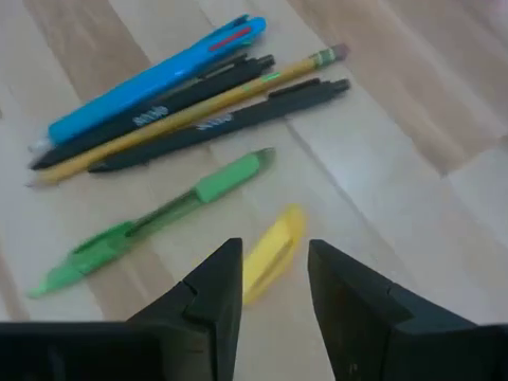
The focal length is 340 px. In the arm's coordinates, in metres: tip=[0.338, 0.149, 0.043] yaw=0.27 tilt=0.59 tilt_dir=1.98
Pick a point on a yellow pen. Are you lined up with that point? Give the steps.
Yellow pen: at (268, 254)
Spot straight below the gripper: (276, 258)
Gap right in the image: about -0.004 m
Gap up in the image: about 0.002 m
Image right, in the arm's axes = (cos(yaw), sin(yaw)) = (cos(0.27), sin(0.27)) = (0.964, 0.267)
Image up, in the arm's axes = (-sin(yaw), cos(yaw)) = (-0.267, 0.964)
Move = gap right * image right + gap up * image up = -0.004 * (0.964, 0.267) + 0.002 * (-0.267, 0.964) = (-0.004, 0.001) m
Target = tip + move = (0.338, 0.149) + (-0.004, 0.001) = (0.334, 0.150) m
Length of the move = sqrt((-0.004)^2 + 0.001^2) = 0.004 m
Lined up (within 0.02 m)? 0.004 < 0.02, so yes
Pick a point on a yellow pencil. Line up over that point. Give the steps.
Yellow pencil: at (189, 111)
Spot straight below the gripper: (276, 258)
Gap right in the image: about -0.045 m
Gap up in the image: about 0.079 m
Image right, in the arm's axes = (cos(yaw), sin(yaw)) = (cos(0.27), sin(0.27)) = (0.964, 0.267)
Image up, in the arm's axes = (-sin(yaw), cos(yaw)) = (-0.267, 0.964)
Move = gap right * image right + gap up * image up = -0.045 * (0.964, 0.267) + 0.079 * (-0.267, 0.964) = (-0.064, 0.064) m
Target = tip + move = (0.338, 0.149) + (-0.064, 0.064) = (0.274, 0.213) m
Length of the move = sqrt((-0.064)^2 + 0.064^2) = 0.091 m
Lined up already (within 0.02 m)? 0.091 >= 0.02, so no
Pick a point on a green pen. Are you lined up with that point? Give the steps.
Green pen: at (152, 221)
Spot straight below the gripper: (276, 258)
Gap right in the image: about -0.061 m
Gap up in the image: about 0.019 m
Image right, in the arm's axes = (cos(yaw), sin(yaw)) = (cos(0.27), sin(0.27)) = (0.964, 0.267)
Image up, in the arm's axes = (-sin(yaw), cos(yaw)) = (-0.267, 0.964)
Move = gap right * image right + gap up * image up = -0.061 * (0.964, 0.267) + 0.019 * (-0.267, 0.964) = (-0.064, 0.002) m
Target = tip + move = (0.338, 0.149) + (-0.064, 0.002) = (0.274, 0.151) m
Length of the move = sqrt((-0.064)^2 + 0.002^2) = 0.064 m
Lined up (within 0.02 m)? 0.064 >= 0.02, so no
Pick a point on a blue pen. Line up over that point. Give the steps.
Blue pen: at (152, 78)
Spot straight below the gripper: (276, 258)
Gap right in the image: about -0.065 m
Gap up in the image: about 0.097 m
Image right, in the arm's axes = (cos(yaw), sin(yaw)) = (cos(0.27), sin(0.27)) = (0.964, 0.267)
Image up, in the arm's axes = (-sin(yaw), cos(yaw)) = (-0.267, 0.964)
Move = gap right * image right + gap up * image up = -0.065 * (0.964, 0.267) + 0.097 * (-0.267, 0.964) = (-0.089, 0.076) m
Target = tip + move = (0.338, 0.149) + (-0.089, 0.076) = (0.249, 0.225) m
Length of the move = sqrt((-0.089)^2 + 0.076^2) = 0.117 m
Lined up already (within 0.02 m)? 0.117 >= 0.02, so no
